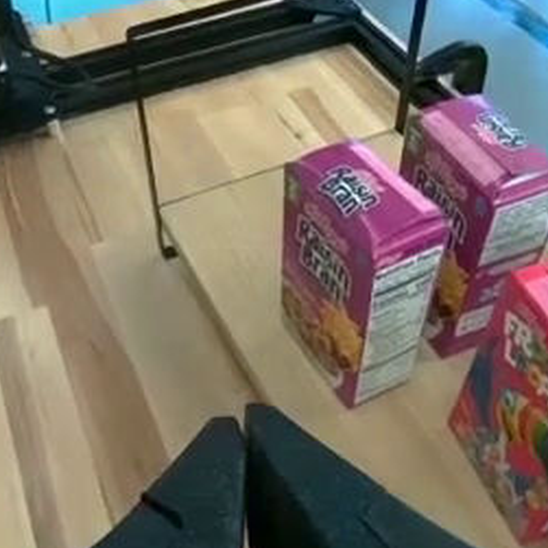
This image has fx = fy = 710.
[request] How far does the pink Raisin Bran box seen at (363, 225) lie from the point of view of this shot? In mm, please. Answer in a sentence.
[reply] I'd estimate 306 mm.
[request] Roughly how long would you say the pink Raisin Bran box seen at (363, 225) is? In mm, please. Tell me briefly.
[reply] 133 mm or so.
